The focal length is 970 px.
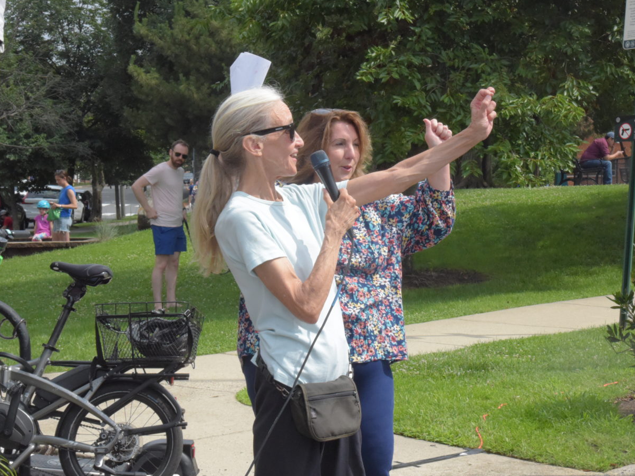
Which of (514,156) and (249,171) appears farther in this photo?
(514,156)

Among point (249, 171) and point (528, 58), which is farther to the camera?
point (528, 58)

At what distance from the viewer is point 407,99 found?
11404mm

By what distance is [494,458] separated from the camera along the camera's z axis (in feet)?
17.9

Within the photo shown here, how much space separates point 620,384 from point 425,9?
678 cm

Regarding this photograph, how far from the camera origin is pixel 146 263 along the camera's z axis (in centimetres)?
1717

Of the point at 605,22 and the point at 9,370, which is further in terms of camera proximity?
the point at 605,22

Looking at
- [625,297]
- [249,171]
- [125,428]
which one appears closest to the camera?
[249,171]

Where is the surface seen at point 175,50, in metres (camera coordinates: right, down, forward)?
(-4.64, -6.15, 32.27)

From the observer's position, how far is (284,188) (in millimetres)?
3066

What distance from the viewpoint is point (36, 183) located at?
134 ft

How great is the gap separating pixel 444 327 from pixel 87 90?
32984 mm

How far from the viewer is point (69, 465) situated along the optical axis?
494cm

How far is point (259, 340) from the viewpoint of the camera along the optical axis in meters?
2.87

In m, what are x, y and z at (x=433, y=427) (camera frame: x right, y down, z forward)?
(0.72, 1.18, 6.01)

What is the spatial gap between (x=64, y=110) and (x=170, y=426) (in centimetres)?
3503

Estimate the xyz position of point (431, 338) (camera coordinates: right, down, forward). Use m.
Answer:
(1.11, 0.98, 9.45)

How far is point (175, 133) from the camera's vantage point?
32.6 m

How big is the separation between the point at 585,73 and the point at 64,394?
365 inches

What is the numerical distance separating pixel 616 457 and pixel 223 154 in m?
3.33

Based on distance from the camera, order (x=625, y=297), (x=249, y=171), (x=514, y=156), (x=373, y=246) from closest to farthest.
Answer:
(x=249, y=171) < (x=373, y=246) < (x=625, y=297) < (x=514, y=156)

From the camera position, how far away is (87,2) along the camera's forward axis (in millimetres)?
39085

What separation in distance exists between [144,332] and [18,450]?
37.2 inches
